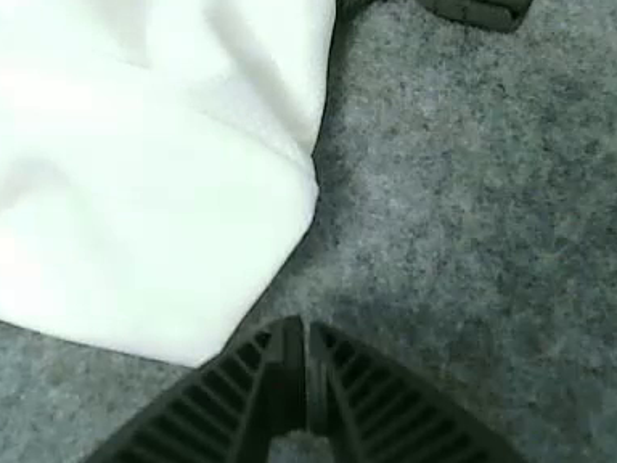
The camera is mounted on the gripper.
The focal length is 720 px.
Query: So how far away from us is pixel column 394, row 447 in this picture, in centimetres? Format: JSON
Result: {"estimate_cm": 9.5}
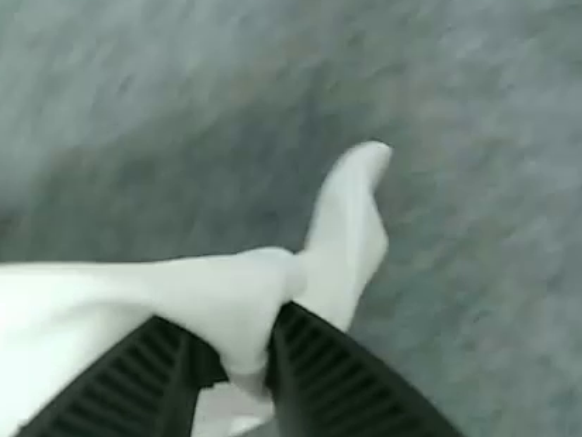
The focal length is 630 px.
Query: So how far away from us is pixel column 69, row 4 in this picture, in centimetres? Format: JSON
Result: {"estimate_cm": 30.1}
